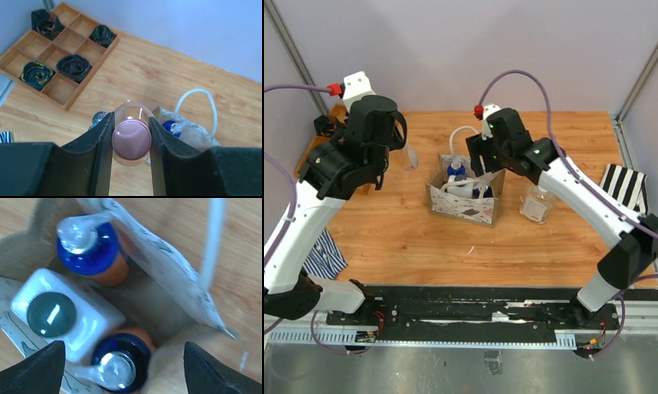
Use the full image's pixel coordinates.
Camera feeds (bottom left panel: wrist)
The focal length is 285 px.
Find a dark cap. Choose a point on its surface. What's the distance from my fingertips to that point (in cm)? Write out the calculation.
Where the fingertips would meet: pixel (123, 348), depth ≈ 14.9 cm
Dark cap: pixel (61, 317), depth ≈ 21.1 cm
Ahead = object depth - fingertip depth = 21.1 - 14.9 = 6.2 cm
Right of the fingertips ≈ -4.9 cm
Down from the fingertips ≈ -1.5 cm
Distance = √(ahead² + right² + down²) = √(6.2² + (-4.9)² + (-1.5)²) = 8.0 cm
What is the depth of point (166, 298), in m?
0.379
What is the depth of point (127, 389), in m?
0.235
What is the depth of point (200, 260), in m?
0.380
